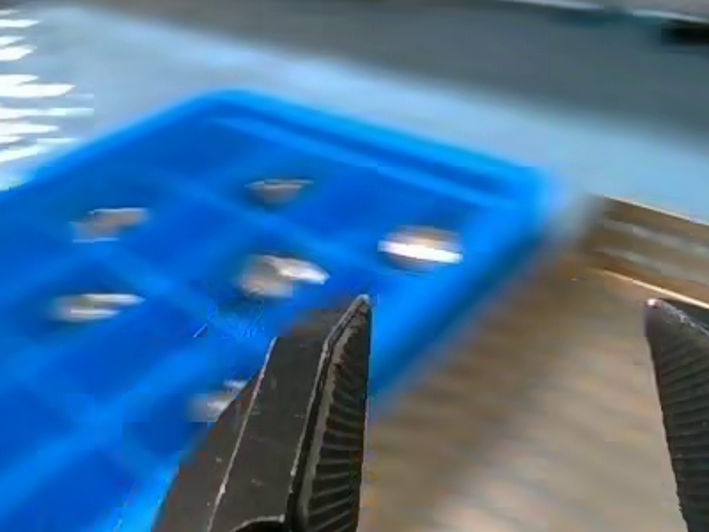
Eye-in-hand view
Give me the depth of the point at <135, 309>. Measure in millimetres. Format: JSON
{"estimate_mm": 293}
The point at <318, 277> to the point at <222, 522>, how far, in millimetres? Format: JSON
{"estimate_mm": 231}
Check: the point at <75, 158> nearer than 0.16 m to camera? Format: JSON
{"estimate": false}
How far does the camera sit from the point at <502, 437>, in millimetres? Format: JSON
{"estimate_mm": 244}
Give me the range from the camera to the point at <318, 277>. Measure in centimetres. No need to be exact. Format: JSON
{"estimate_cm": 29}
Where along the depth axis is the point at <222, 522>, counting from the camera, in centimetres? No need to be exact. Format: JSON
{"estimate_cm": 6}
